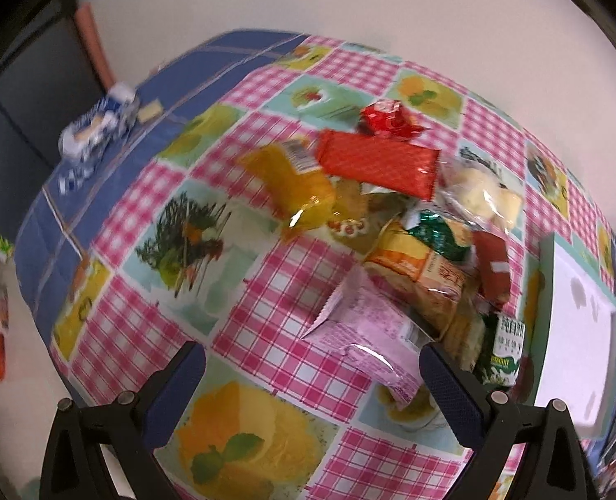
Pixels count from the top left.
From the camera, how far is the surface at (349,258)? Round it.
Around 22cm

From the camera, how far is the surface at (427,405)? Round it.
Around 17cm

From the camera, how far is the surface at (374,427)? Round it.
Around 16cm

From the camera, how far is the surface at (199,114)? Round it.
Around 30cm

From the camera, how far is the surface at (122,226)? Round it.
Around 23cm

